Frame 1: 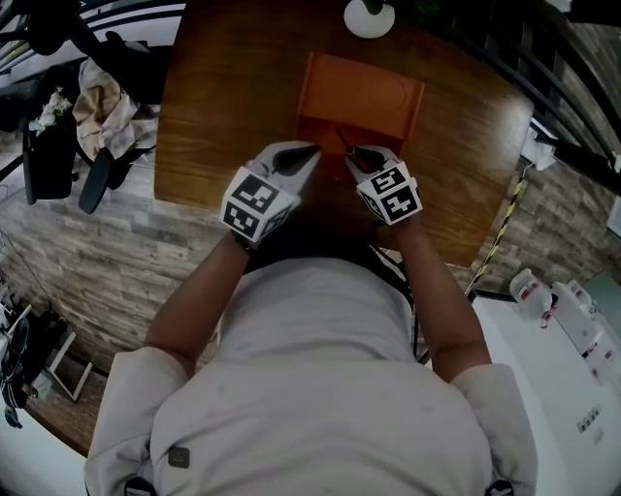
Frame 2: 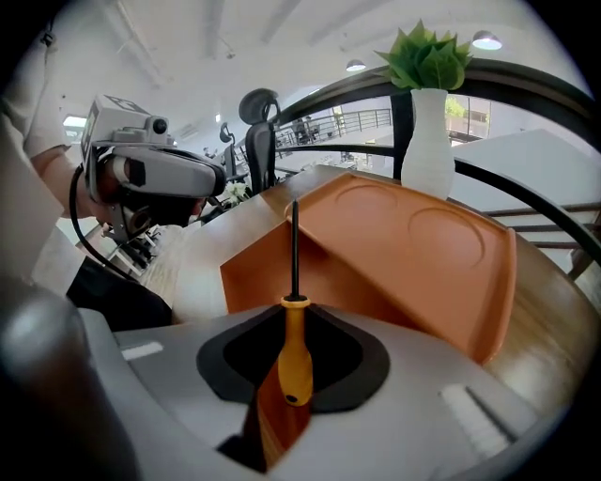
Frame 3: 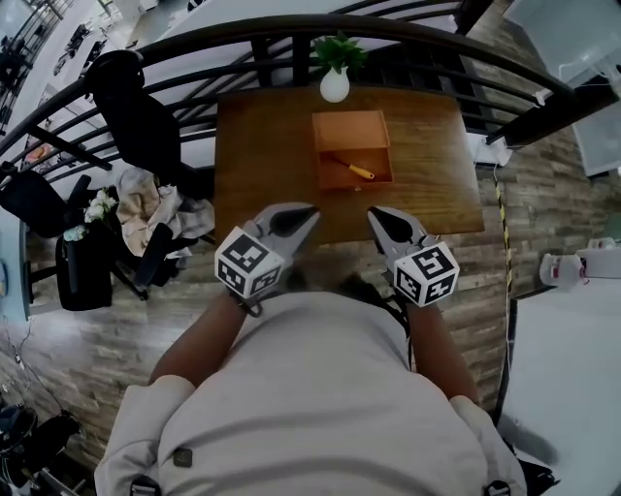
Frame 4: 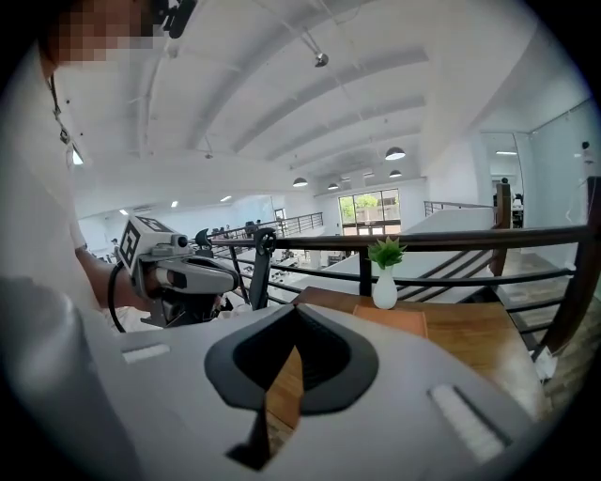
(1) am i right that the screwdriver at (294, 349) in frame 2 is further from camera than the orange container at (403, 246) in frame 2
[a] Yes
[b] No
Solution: b
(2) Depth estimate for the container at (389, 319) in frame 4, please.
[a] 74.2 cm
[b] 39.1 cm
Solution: b
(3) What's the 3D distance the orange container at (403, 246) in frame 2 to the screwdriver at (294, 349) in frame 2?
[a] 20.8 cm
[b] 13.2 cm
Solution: b
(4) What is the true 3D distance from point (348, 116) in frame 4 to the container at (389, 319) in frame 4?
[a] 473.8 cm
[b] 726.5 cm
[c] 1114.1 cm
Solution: a
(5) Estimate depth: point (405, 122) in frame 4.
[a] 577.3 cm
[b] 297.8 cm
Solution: b
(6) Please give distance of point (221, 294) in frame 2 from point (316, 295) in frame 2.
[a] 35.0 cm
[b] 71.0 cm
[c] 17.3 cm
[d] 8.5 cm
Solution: c
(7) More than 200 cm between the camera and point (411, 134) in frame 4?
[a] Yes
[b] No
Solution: a
